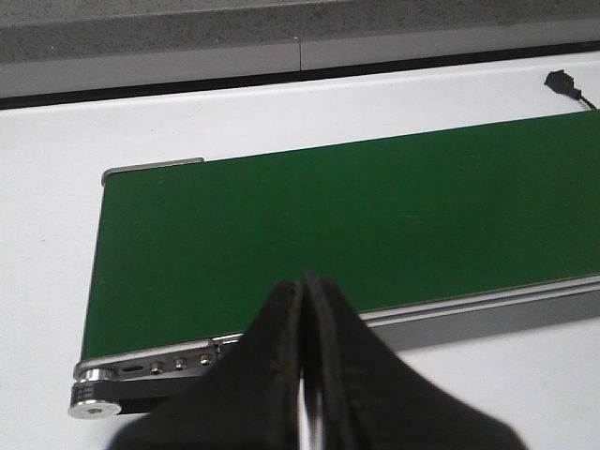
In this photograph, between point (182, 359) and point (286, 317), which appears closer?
point (286, 317)

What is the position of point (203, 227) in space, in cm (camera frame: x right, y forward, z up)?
(-6.9, 32.9, -1.7)

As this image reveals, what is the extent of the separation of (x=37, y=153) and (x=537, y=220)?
46.6 centimetres

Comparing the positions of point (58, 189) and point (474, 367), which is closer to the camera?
point (474, 367)

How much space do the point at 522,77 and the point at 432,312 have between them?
36.9 centimetres

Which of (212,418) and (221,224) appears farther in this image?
(221,224)

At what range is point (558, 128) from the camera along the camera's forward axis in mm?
383

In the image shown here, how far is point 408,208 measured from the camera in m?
0.335

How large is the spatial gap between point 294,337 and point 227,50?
18.27 inches

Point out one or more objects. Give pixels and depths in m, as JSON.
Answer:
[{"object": "belt", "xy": [328, 225], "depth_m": 0.327}, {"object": "white counter", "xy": [47, 187], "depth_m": 0.446}]

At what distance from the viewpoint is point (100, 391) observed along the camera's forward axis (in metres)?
0.255

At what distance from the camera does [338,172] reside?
1.179 ft

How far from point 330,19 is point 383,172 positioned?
21.4cm

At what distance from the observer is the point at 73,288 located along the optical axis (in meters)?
0.376

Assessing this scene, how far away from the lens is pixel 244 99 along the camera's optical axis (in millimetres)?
524

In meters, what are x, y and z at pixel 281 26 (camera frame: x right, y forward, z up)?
(-0.020, 0.485, 0.186)

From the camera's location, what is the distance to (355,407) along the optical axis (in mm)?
65

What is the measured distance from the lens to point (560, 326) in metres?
0.347
